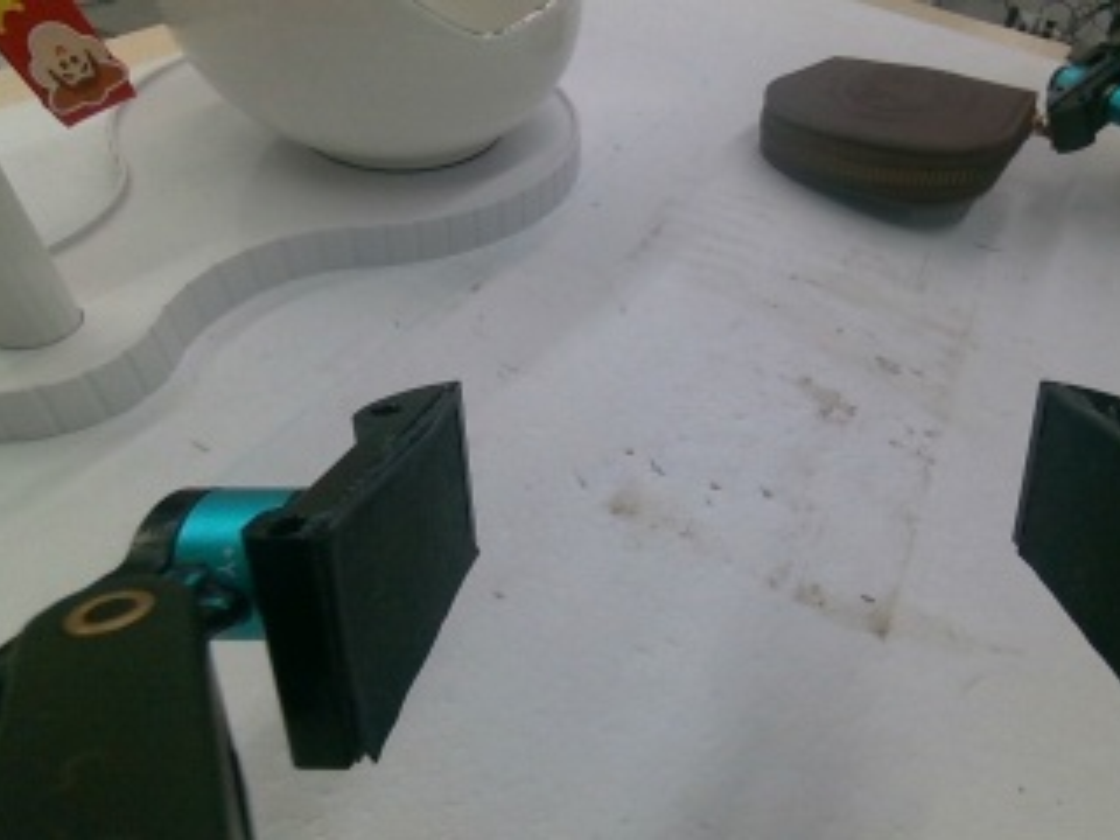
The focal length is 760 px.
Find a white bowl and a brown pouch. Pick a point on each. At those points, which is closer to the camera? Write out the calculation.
White bowl: at (393, 82), depth ≈ 22.7 cm
Brown pouch: at (887, 131), depth ≈ 32.2 cm
Compare the depths: 22.7 < 32.2
Answer: white bowl
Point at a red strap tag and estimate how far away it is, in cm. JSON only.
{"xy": [89, 92], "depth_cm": 16.2}
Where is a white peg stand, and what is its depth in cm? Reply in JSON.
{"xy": [239, 218], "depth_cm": 24.0}
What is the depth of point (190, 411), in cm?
19.7
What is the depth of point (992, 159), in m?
0.32
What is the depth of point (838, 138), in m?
0.32
